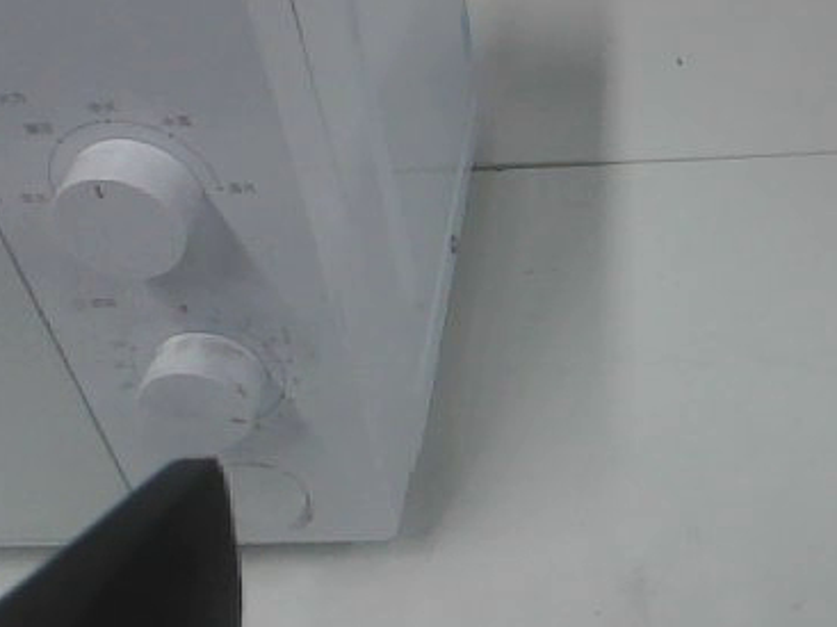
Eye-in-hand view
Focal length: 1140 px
left-right and up-down from the tool axis to the microwave seen at <140, 94> = Left: 94 mm, up: 2 mm
remaining fingertip advance to the timer knob seen at <131, 201> = 176 mm
the microwave seen at <140, 94> distance along gripper axis = 178 mm
the timer knob seen at <131, 201> left/right of gripper = Left
